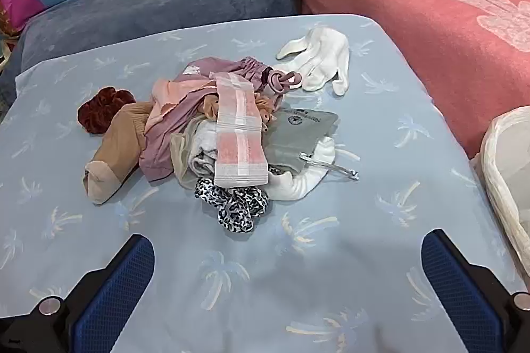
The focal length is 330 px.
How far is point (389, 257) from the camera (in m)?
0.243
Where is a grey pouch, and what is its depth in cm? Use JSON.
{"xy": [302, 139], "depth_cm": 30.3}
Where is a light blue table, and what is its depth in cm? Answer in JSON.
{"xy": [227, 324], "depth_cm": 21.1}
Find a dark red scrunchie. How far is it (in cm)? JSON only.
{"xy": [102, 111], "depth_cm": 34.3}
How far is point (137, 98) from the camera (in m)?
0.399
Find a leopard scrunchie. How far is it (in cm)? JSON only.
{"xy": [233, 204], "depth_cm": 25.6}
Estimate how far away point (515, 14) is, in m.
0.463
